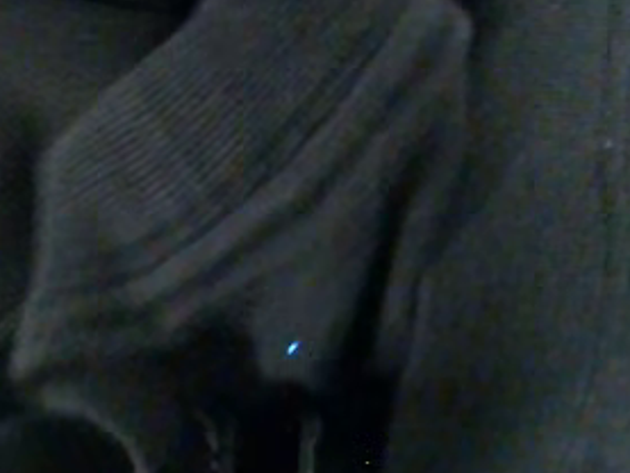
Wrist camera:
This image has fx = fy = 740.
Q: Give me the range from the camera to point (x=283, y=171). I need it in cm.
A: 8.0
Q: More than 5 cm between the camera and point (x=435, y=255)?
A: Yes
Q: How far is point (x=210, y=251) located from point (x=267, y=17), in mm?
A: 27
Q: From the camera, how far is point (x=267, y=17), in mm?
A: 81
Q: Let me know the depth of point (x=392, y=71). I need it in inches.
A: 3.2
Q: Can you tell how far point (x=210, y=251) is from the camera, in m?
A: 0.080
